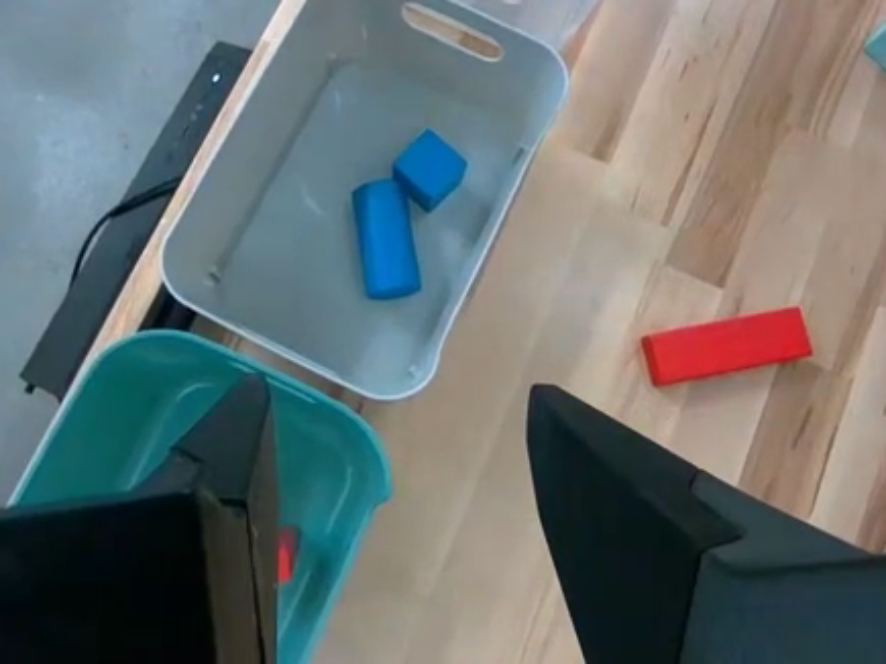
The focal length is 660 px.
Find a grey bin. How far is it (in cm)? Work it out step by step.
Position in the image: (330, 53)
Opposite edges: (236, 114), (494, 240)
Span in the image = sqrt((494 - 236)**2 + (240 - 114)**2) = 287 px
Actual span ~ 15.3 cm
Distance = focal length * actual span / span in the image = 660 * 15.3 / 287 = 35.2 cm
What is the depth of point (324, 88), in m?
0.396
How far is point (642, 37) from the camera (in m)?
0.414
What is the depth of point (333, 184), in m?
0.387
